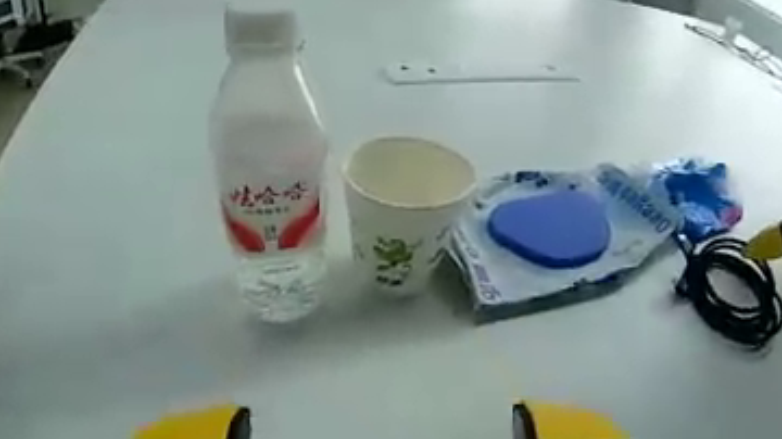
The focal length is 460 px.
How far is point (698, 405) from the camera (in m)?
0.226
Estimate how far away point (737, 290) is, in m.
0.305
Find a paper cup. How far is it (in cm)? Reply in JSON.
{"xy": [409, 185], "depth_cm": 27.8}
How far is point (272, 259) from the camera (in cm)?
21.8
